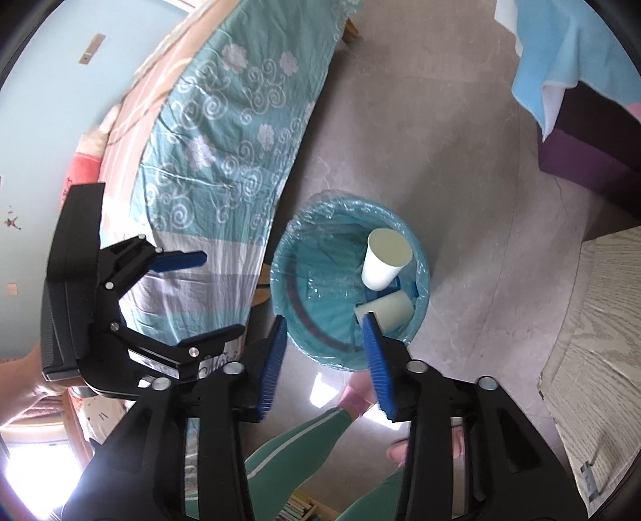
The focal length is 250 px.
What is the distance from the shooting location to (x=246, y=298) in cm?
59.3

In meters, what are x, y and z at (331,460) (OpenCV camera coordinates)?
(0.027, 0.668, 0.634)

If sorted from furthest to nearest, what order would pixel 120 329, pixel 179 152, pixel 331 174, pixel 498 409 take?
1. pixel 331 174
2. pixel 179 152
3. pixel 120 329
4. pixel 498 409

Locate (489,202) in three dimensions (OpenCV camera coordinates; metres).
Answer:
(0.368, -0.133, 0.449)

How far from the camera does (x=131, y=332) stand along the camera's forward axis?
0.121 metres

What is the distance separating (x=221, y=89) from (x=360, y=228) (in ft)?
1.254

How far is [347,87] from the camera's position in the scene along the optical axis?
2.066 ft

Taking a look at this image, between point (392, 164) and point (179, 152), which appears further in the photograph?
point (392, 164)

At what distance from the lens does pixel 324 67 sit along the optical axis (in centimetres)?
52.5

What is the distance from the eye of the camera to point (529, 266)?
39.9 cm

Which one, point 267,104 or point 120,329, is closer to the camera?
point 120,329

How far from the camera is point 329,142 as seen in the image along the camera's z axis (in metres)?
0.656

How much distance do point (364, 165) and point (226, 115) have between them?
1.199 feet

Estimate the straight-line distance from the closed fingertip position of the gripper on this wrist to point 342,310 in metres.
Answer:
0.374

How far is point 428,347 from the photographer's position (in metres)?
0.513

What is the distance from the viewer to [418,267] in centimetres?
27.9

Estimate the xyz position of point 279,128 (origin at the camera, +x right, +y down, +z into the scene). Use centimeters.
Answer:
(-10.2, -30.6, 49.9)

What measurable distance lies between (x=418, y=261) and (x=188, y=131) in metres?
0.423

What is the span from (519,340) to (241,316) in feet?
2.213

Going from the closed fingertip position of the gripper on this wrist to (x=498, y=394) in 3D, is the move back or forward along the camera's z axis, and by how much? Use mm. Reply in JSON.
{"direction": "back", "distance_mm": 72}

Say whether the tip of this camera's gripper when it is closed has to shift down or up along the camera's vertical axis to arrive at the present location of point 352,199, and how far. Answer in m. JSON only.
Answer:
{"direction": "up", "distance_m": 0.121}

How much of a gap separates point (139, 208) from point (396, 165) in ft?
1.872

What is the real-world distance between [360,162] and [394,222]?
38.2 cm

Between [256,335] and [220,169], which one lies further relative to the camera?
[256,335]

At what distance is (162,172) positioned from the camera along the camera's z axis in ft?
1.094

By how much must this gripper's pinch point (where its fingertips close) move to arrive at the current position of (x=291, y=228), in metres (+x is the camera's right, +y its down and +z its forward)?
(-0.051, -0.088, 0.239)

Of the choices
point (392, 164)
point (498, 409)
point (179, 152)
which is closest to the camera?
point (498, 409)
